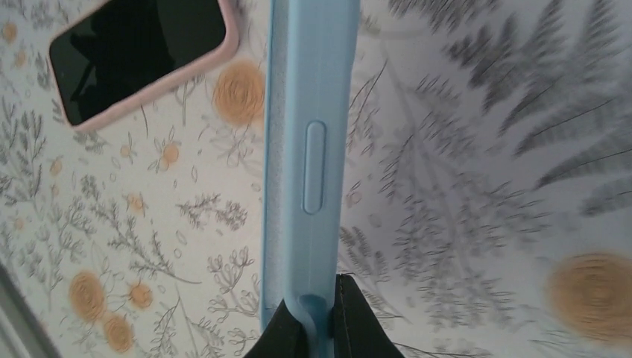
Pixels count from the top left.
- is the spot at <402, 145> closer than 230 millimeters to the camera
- yes
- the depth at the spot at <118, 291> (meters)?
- Roughly 0.239 meters.
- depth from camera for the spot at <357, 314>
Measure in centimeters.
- Its depth is about 6.9 centimeters.
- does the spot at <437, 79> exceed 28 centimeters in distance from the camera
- no
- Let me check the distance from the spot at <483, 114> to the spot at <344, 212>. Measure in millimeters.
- Straight line: 87 millimeters.
